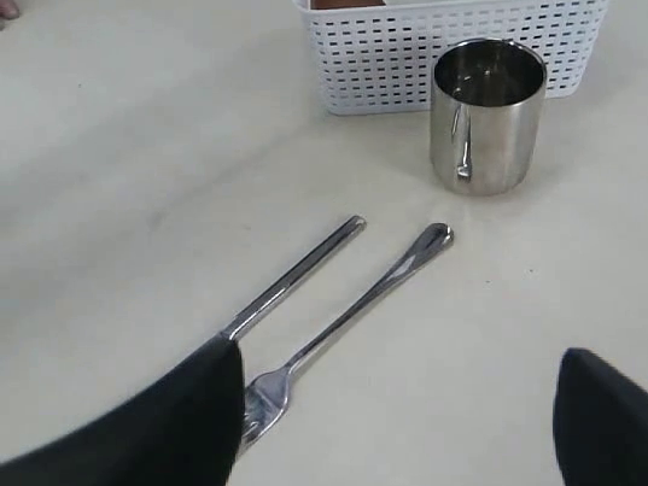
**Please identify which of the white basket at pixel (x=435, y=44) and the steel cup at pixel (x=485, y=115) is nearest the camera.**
steel cup

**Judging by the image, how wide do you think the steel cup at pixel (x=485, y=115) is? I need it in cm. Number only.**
6.5

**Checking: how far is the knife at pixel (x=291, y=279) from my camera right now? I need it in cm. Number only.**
36.2

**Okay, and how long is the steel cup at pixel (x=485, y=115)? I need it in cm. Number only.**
9.7

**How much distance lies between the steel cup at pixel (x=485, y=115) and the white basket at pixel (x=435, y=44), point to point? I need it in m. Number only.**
0.088

